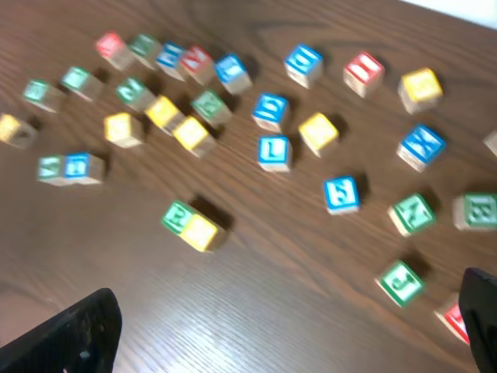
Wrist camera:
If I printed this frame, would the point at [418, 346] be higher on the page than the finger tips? no
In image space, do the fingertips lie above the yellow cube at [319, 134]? no
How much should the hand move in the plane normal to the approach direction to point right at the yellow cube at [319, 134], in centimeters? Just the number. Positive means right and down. 4.1, 2.7
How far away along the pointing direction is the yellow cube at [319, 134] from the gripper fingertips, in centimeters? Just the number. 27.2
